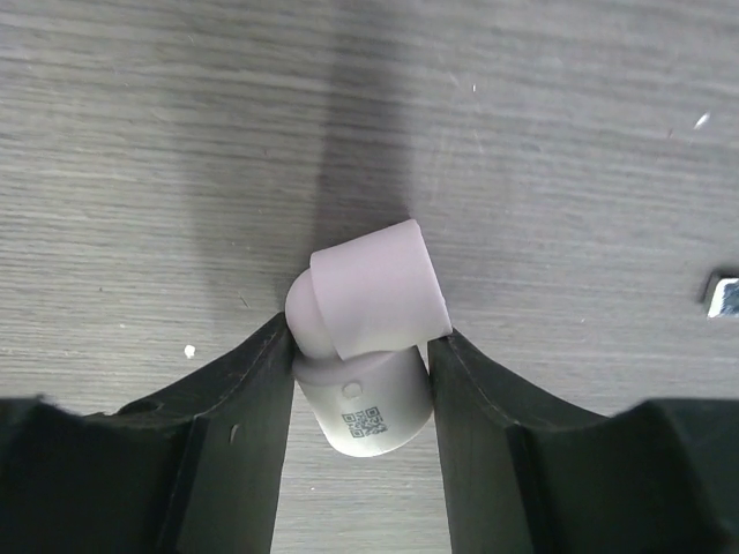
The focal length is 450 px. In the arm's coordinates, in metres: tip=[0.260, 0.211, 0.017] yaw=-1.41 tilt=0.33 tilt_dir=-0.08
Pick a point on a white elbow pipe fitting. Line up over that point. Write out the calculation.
White elbow pipe fitting: at (366, 346)
Going straight down, the gripper lands at: (362, 331)
Error right in the picture ≈ 0.001 m
Error up in the picture ≈ 0.011 m, after correcting for the viewing angle (in raw pixels, the point is below the landing spot)
Picture right, in the arm's axes = (cos(yaw), sin(yaw)) = (cos(-1.41), sin(-1.41)) = (0.160, -0.987)
Picture up, in the arm's axes = (-sin(yaw), cos(yaw)) = (0.987, 0.160)
Move = error right · picture right + error up · picture up = 0.001 · (0.160, -0.987) + 0.011 · (0.987, 0.160) = (0.011, 0.001) m
Goal = tip + move = (0.260, 0.211) + (0.011, 0.001) = (0.271, 0.212) m
Length of the move = √(0.011² + 0.001²) = 0.011 m
Lined up before the move (within 0.02 m)? 0.011 < 0.02, so yes
